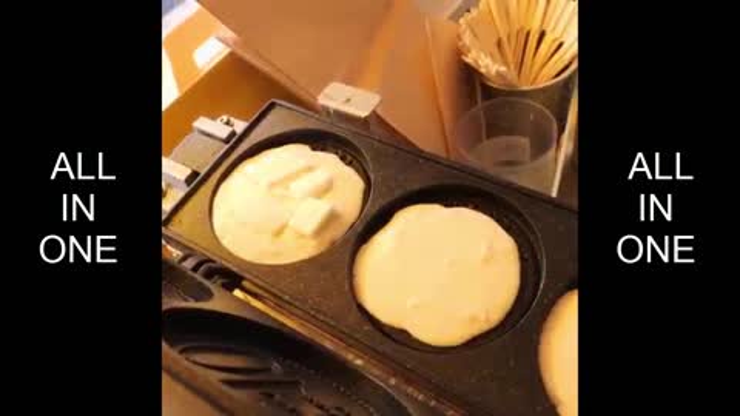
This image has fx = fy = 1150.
How long is the metal clip located at (349, 105), measured along its longest visible side? Use a full sentence. Answer: Measured along its longest side, the metal clip located at (349, 105) is about 0.035 metres.
Looking at the round mold cavity located at (492, 211), how wide is it? Use a full sentence. Answer: Width-wise, the round mold cavity located at (492, 211) comes in at 0.099 metres.
How wide is the clear plastic cup located at (509, 142) where the fingers would close on it? Use a full sentence. Answer: Side to side, the width of the clear plastic cup located at (509, 142) is about 0.070 metres.
width of the white cheese cube located at (310, 216)? Use a full sentence. Answer: Side to side, the width of the white cheese cube located at (310, 216) is about 0.022 metres.
Estimate depth: the round mold cavity located at (492, 211). Use a full sentence. Answer: From where the picture was taken, the round mold cavity located at (492, 211) is about 0.606 metres away.
What depth does the camera see the clear plastic cup located at (509, 142) at? Use a full sentence. Answer: The clear plastic cup located at (509, 142) lies at roughly 0.764 metres from the camera.
